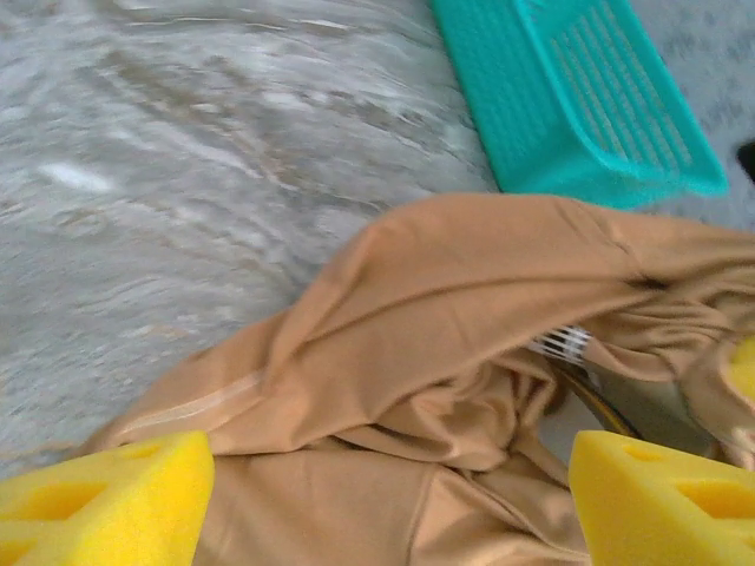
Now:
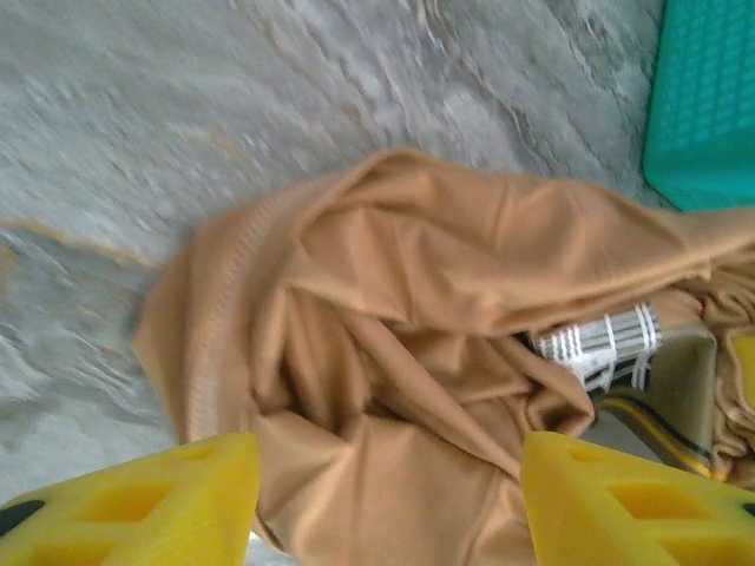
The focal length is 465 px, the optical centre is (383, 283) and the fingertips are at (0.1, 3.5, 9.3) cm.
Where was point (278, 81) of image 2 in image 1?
[186, 270]
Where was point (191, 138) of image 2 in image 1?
[140, 336]
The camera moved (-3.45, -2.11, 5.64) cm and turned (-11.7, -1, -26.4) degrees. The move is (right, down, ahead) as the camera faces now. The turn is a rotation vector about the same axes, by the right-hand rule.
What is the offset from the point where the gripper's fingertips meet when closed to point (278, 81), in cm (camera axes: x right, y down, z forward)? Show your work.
Same point in image 1: (186, 270)
Lens distortion: small
Without the rotation = (186, 270) rotated by (11.7, 1, 26.4) degrees = (236, 88)
Shift in x = 236 - 278 = -42 px
Pixels from centre = 236 - 383 = -147 px
Depth = (focal length * move right - pixels from centre * move ahead) / shift = (465 * (-3.45) - (-147) * 5.64) / (-42) = (-1604.25 - (-829.08)) / (-42) = -775.17 / (-42) = 18.5 cm
Right of the camera = (x - centre x) * depth / focal length = (278 - 383) * 18.5 / 465 = -4.2 cm
Down from the camera = (y - centre y) * depth / focal length = (81 - 283) * 18.5 / 465 = -8.0 cm
Offset = (right, down, depth) - fingertips = (-4.2, -8.0, 18.5) - (0.1, 3.5, 9.3) = (-4.3, -11.5, 9.2) cm
Is that point where the fingertips would close? no
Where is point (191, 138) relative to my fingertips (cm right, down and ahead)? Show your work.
Same point in image 1: (140, 336)
Lens distortion: small
Without the rotation = (140, 336) rotated by (11.7, 1, 26.4) degrees = (168, 131)
Shift in x = 168 - 191 = -23 px
Pixels from centre = 168 - 383 = -215 px
Depth = (focal length * move right - pixels from centre * move ahead) / shift = (465 * (-3.45) - (-215) * 5.64) / (-23) = (-1604.25 - (-1212.6)) / (-23) = -391.65 / (-23) = 17.0 cm
Right of the camera = (x - centre x) * depth / focal length = (191 - 383) * 17.0 / 465 = -7.0 cm
Down from the camera = (y - centre y) * depth / focal length = (138 - 283) * 17.0 / 465 = -5.3 cm
Offset = (right, down, depth) - fingertips = (-7.0, -5.3, 17.0) - (0.1, 3.5, 9.3) = (-7.1, -8.8, 7.7) cm
Is that point where the fingertips would close? no
